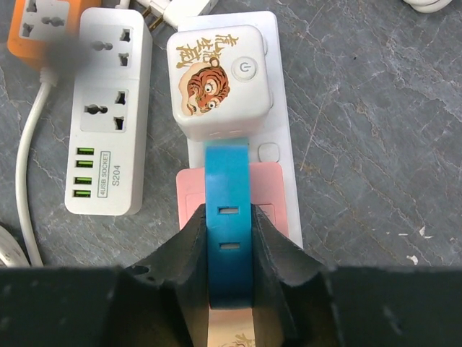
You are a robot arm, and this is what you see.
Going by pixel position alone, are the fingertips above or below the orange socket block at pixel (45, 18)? below
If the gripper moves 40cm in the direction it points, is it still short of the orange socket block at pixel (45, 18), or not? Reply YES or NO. NO
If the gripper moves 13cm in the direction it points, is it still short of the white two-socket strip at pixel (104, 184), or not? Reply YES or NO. NO
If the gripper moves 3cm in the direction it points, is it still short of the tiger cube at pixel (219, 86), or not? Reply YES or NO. YES
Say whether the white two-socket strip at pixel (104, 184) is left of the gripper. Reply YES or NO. YES
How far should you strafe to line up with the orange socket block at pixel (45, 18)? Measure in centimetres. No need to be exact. 14 to the left
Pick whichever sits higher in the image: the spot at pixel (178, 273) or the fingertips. the fingertips
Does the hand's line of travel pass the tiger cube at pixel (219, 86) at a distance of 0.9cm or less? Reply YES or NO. NO
